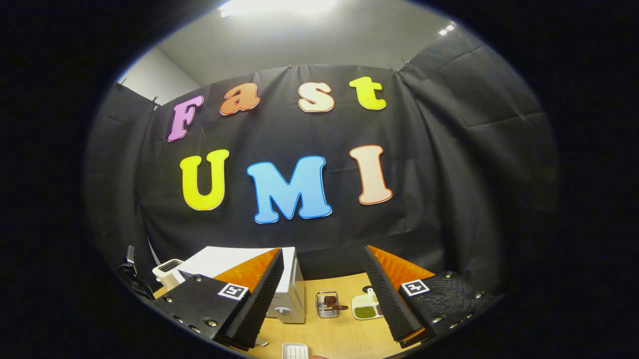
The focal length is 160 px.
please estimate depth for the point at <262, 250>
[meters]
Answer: 0.519 meters.
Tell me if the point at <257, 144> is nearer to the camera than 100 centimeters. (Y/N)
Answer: Y.
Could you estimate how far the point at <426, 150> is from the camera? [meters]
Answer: 0.662 meters.
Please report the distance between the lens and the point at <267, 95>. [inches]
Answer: 26.2 inches.
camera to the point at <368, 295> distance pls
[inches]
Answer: 16.8 inches.
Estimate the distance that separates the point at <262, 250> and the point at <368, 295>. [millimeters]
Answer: 442 millimeters.
